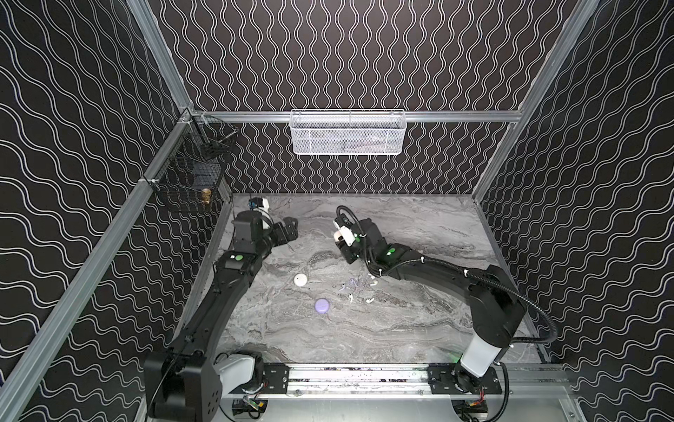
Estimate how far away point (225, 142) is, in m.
0.939
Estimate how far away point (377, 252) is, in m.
0.670
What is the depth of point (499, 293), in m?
0.520
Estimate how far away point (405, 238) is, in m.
1.089
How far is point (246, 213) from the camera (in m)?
0.628
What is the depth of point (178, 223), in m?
0.899
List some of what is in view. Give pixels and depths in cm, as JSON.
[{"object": "small brass object", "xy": [206, 192], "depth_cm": 83.4}, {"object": "white wire mesh basket", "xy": [371, 135], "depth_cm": 96.3}, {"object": "black wire basket", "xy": [189, 172], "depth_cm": 94.3}]
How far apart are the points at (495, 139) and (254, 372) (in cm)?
115.8
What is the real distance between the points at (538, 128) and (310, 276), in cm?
93.9
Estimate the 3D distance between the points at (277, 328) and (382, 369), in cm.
35.3
